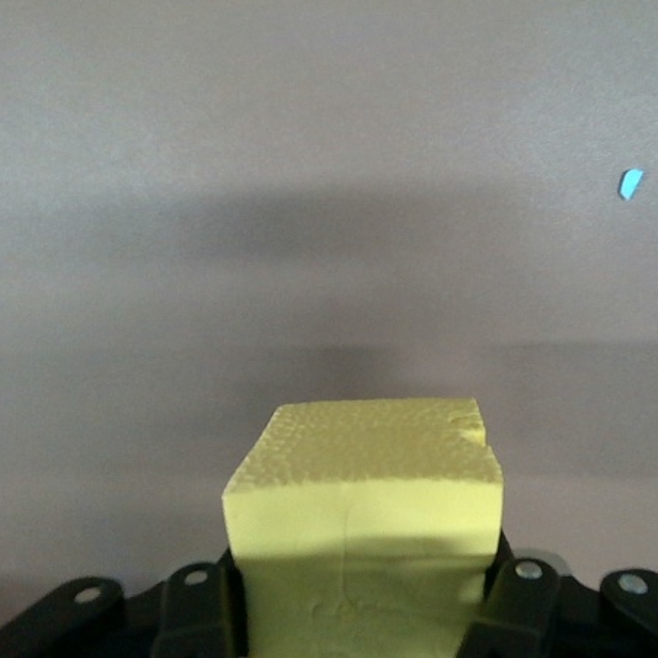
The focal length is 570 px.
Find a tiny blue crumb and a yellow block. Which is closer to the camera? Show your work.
Tiny blue crumb: pixel (632, 176), depth ≈ 23.1 cm
Yellow block: pixel (363, 504), depth ≈ 11.4 cm
Depths: 11.4 < 23.1
Answer: yellow block
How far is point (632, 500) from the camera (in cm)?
26.5
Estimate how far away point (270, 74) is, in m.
0.240
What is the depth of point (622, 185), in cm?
23.3
